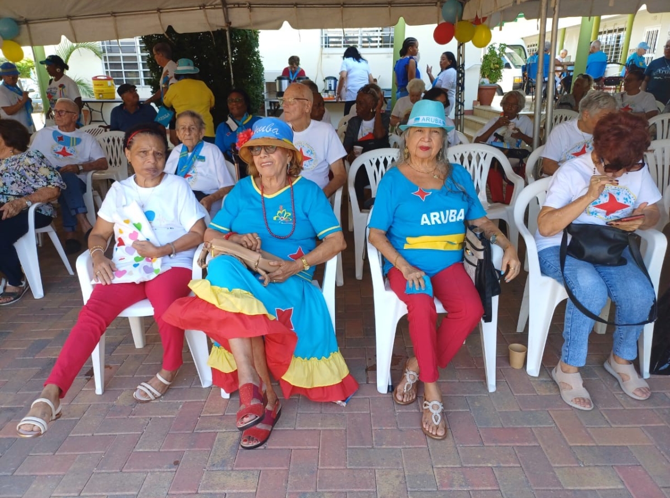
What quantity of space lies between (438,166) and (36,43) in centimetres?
550

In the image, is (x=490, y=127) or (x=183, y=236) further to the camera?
(x=490, y=127)

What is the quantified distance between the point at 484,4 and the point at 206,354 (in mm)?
3731

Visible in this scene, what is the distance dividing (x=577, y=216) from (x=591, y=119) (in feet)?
3.80

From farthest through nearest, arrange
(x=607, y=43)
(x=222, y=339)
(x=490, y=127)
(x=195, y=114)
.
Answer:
(x=607, y=43)
(x=490, y=127)
(x=195, y=114)
(x=222, y=339)

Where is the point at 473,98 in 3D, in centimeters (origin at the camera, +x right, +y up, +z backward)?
(371, 404, -1293)

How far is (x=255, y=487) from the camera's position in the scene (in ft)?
6.01

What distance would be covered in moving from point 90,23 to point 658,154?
5.77 m

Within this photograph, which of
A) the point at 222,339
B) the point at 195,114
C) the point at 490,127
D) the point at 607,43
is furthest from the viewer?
the point at 607,43

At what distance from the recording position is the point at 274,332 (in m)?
2.03

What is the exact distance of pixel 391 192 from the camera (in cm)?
236

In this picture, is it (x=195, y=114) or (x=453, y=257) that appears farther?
(x=195, y=114)

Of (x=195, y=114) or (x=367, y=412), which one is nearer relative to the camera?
(x=367, y=412)

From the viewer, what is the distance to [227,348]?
87.4 inches

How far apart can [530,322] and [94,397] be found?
2.22 meters

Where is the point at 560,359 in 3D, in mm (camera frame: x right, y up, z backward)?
(1128, -554, -2406)

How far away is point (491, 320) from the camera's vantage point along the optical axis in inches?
89.7

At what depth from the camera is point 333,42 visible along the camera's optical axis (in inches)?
526

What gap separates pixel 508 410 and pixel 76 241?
3.90 metres

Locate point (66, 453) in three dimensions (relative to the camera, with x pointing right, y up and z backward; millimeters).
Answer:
(-1122, -855, -2014)

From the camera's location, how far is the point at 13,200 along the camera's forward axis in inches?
131

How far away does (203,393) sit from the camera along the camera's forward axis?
241 centimetres

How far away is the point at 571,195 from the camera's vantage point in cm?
239
